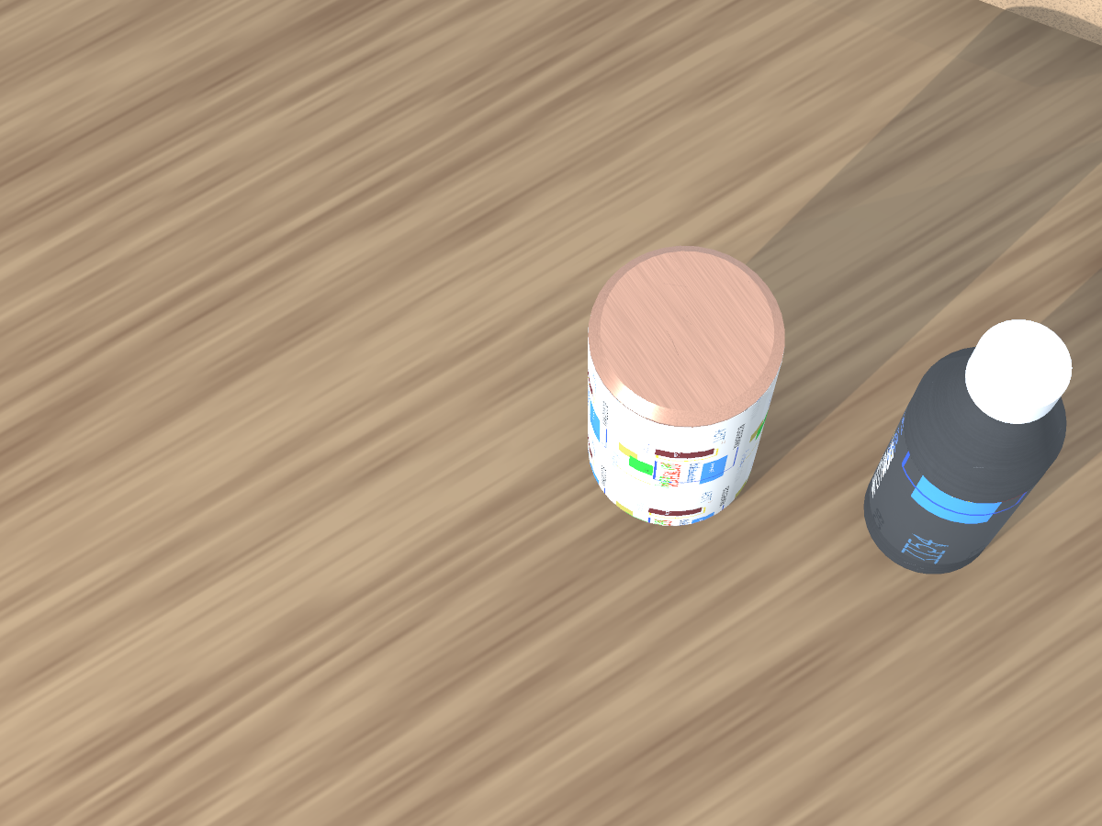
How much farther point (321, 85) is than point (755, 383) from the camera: 18.4 centimetres.
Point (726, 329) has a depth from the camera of 56.4 centimetres.
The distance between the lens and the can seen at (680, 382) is 55.8 centimetres.
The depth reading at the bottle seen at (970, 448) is 54.8 centimetres.
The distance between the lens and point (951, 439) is 55.1 centimetres.
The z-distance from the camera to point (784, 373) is 68.9 centimetres.
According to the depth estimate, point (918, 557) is 64.2 centimetres from the camera.
